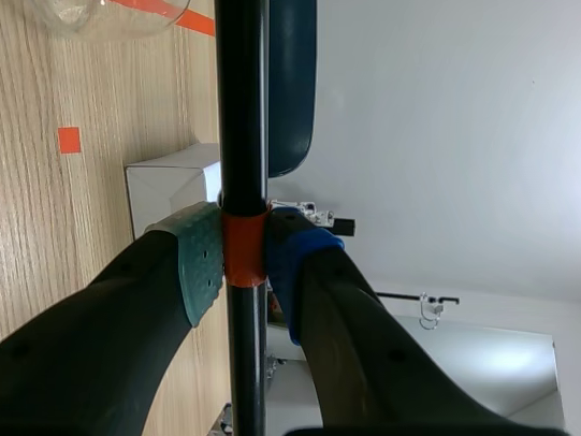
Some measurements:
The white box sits 36.4cm from the camera.
